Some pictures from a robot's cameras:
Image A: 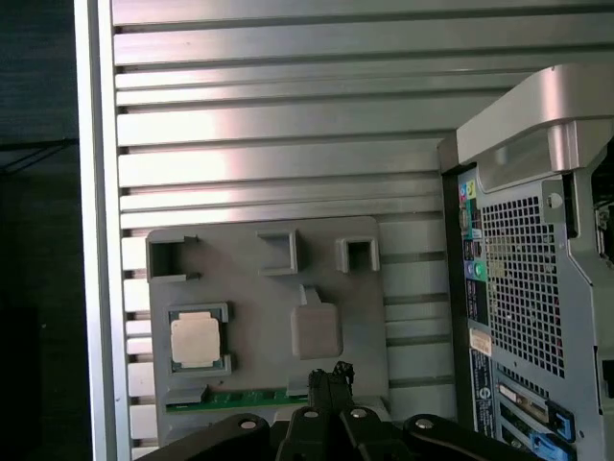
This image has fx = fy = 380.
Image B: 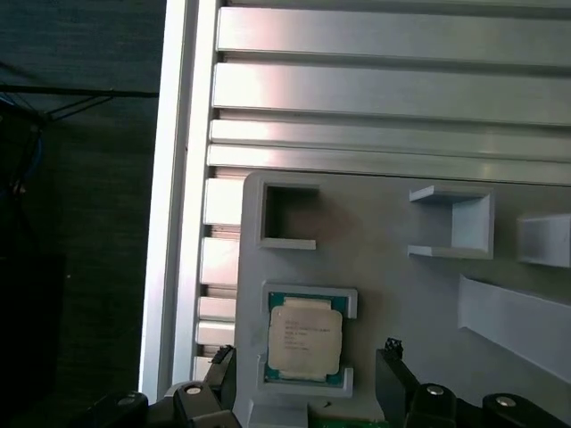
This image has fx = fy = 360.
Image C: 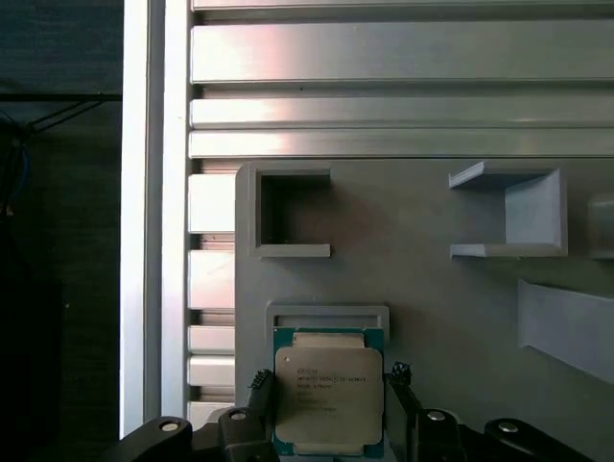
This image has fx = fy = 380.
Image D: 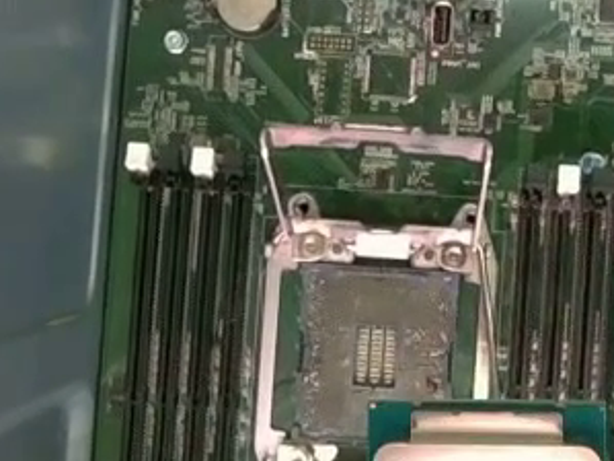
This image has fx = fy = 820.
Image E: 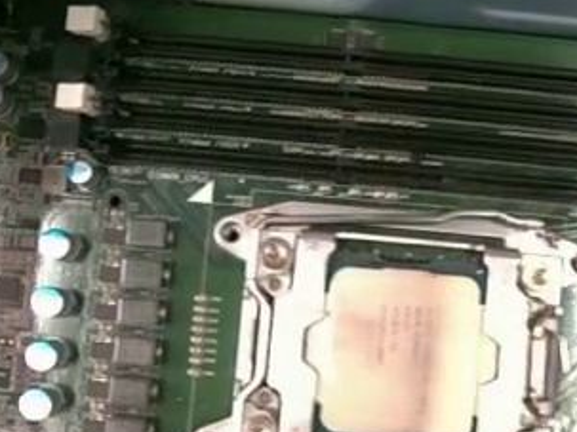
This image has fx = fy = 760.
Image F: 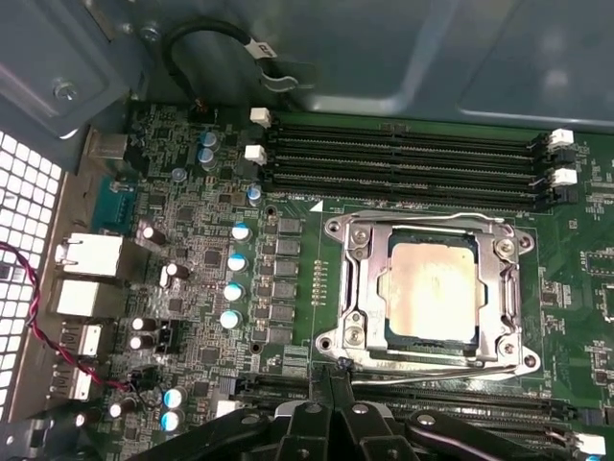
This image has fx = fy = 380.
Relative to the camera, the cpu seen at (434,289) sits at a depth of 175 mm.
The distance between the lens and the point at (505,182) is 192 mm.
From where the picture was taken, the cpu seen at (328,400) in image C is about 150 mm away.
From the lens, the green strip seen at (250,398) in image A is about 339 mm away.
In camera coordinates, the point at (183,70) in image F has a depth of 178 mm.
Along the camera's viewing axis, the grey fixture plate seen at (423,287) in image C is 188 mm out.
